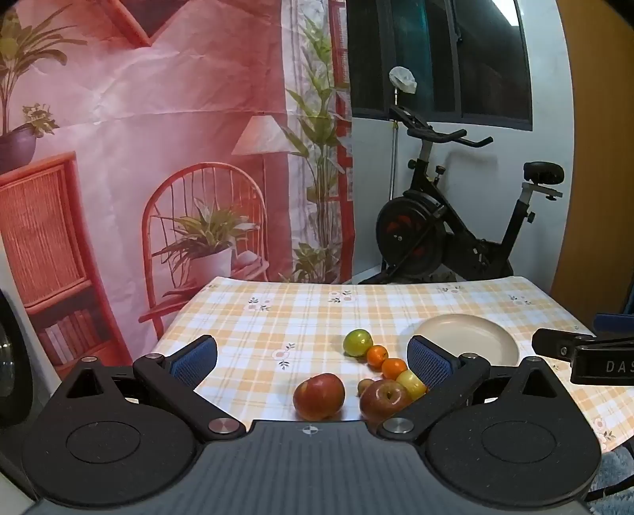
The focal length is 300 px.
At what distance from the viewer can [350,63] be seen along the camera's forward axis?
1586 millimetres

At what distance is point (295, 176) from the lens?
0.97m

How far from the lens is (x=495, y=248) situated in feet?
3.87

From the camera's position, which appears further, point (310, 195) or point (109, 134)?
point (310, 195)

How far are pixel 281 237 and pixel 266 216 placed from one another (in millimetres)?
108

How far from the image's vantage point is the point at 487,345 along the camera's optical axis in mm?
451

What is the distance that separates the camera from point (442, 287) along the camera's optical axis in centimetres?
68.1

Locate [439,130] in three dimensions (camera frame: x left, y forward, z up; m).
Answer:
(-0.766, 1.505, 0.820)

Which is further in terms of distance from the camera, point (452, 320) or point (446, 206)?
point (446, 206)

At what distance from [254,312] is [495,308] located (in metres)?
0.54

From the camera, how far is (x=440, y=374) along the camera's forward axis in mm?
104

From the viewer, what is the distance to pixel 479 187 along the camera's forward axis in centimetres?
141.1

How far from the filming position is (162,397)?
0.233ft

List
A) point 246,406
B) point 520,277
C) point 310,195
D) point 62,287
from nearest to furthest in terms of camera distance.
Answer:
point 246,406
point 62,287
point 520,277
point 310,195

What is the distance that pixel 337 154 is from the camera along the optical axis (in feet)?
3.62

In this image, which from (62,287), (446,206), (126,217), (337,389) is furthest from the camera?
(446,206)

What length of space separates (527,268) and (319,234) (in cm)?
115.7

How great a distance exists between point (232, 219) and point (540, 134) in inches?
58.16

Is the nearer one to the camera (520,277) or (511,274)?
(520,277)

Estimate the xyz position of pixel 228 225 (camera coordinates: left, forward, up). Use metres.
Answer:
(0.231, 0.807, 0.120)

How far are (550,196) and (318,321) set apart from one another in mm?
1140

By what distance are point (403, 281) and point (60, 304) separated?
64.90 inches

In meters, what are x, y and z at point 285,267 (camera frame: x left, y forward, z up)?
(0.089, 1.045, 0.004)
